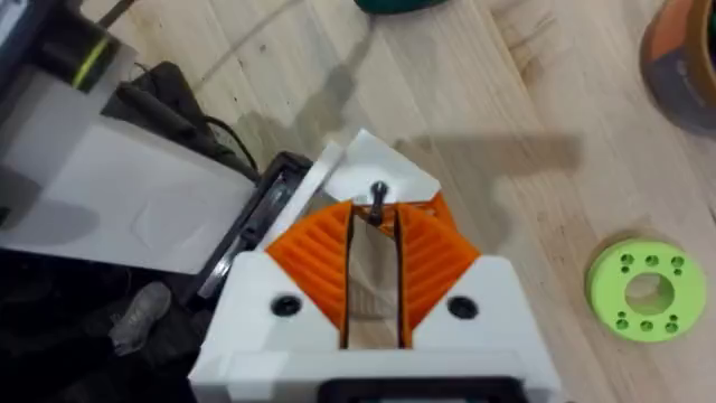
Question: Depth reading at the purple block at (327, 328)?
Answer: I can't see the purple block here.

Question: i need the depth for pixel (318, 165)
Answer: Somewhere near 20.6cm.

